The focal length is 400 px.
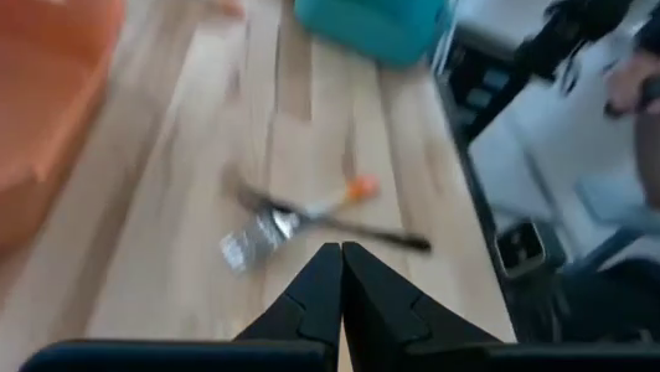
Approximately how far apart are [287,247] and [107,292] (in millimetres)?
123

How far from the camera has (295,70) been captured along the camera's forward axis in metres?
0.449

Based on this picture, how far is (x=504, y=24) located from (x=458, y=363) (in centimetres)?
80.0

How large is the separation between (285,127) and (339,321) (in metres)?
0.329

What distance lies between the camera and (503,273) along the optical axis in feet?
1.234

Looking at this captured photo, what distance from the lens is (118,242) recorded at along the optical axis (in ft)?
0.812

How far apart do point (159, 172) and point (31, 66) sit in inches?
5.32

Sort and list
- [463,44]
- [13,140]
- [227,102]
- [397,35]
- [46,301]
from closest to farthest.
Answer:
[46,301] < [13,140] < [227,102] < [397,35] < [463,44]

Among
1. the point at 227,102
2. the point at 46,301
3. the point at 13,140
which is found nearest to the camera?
the point at 46,301

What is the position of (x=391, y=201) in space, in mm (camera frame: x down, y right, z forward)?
(14, 56, 377)

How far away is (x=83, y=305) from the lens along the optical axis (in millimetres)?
217

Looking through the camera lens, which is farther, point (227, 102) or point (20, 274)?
point (227, 102)

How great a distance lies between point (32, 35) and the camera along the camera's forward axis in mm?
297

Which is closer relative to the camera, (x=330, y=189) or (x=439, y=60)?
(x=330, y=189)

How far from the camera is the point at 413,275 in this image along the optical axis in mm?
332

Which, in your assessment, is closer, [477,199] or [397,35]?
[477,199]

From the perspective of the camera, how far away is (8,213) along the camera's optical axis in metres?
0.198

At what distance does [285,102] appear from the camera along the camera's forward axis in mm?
406

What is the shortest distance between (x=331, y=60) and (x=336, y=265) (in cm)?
44.0

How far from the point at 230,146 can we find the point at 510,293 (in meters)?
0.279

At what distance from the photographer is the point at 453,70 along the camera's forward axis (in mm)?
688

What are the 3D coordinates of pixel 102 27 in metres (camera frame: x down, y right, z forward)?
(-0.119, -0.171, 0.291)

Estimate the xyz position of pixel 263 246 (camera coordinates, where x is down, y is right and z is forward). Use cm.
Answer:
(4.4, -4.9, 29.0)
